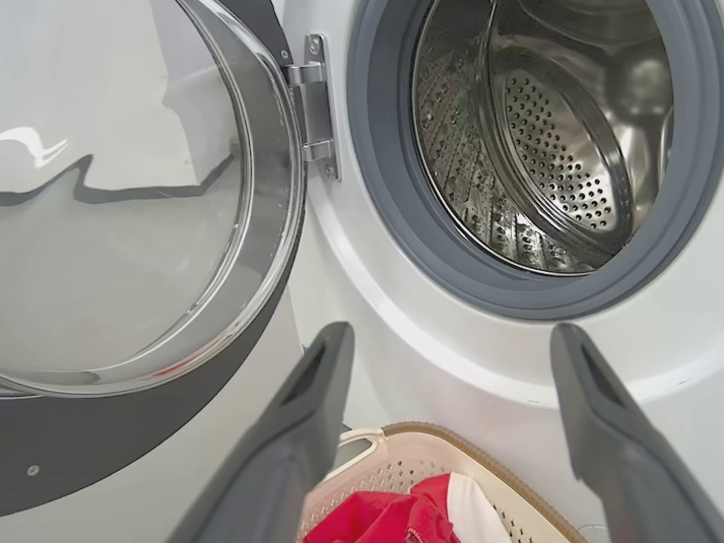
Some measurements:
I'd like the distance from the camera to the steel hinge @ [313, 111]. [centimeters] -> 49.4
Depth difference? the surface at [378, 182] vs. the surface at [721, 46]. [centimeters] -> 25.0
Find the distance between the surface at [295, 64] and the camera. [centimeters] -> 49.2
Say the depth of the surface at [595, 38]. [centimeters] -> 58.3
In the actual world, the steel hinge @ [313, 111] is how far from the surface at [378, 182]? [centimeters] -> 9.3
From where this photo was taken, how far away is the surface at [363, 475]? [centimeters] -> 53.5
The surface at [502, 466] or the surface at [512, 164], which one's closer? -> surface at [502, 466]
